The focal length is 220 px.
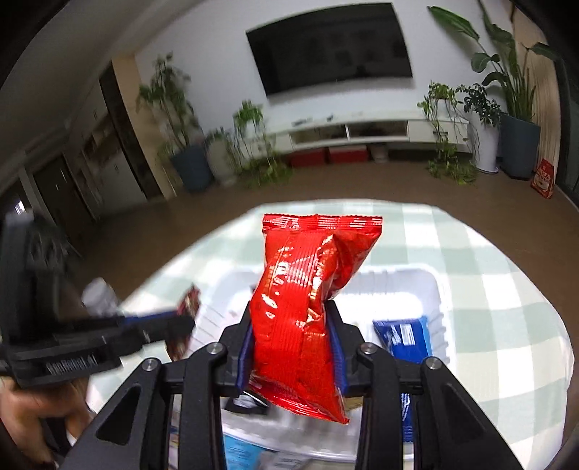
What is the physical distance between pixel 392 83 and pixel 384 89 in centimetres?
9.8

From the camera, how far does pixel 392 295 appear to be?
230 mm

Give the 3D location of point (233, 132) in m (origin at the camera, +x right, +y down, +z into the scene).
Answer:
(-0.573, -1.201, 1.977)

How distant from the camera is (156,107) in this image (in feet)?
6.029

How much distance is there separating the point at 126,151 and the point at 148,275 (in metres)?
2.294

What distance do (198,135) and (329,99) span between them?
141.6cm

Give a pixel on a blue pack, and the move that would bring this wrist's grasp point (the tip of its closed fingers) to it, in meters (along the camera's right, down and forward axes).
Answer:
[405, 336], offset (0.099, 0.038, 0.034)

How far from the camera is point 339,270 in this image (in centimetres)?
10.2

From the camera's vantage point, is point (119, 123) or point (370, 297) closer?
point (370, 297)

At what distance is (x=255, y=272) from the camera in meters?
0.278

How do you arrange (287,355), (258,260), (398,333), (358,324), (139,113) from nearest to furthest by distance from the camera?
(287,355) → (398,333) → (358,324) → (258,260) → (139,113)

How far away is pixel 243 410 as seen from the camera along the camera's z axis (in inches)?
6.00

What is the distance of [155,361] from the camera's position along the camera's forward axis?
0.063 metres

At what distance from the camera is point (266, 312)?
0.087m

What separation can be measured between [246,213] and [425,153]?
1.650 meters

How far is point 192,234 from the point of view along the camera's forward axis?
1593 mm

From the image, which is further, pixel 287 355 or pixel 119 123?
pixel 119 123

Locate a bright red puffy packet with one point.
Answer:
[304,304]

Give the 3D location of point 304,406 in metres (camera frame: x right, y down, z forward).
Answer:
(0.007, 0.071, 0.083)
